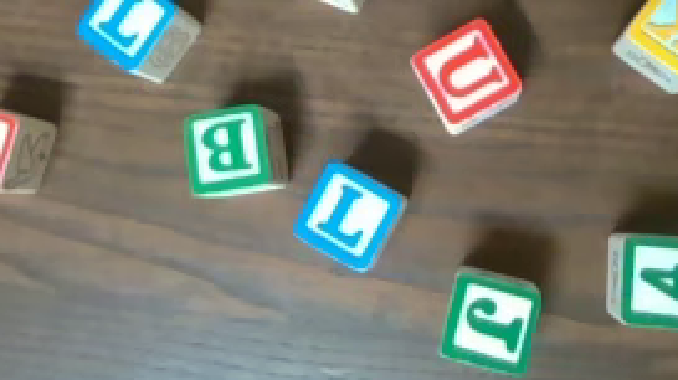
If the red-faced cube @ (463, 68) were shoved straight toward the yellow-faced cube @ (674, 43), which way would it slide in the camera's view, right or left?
Right
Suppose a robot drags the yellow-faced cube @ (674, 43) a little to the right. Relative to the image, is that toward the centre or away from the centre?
Away from the centre
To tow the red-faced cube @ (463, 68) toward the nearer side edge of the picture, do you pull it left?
No
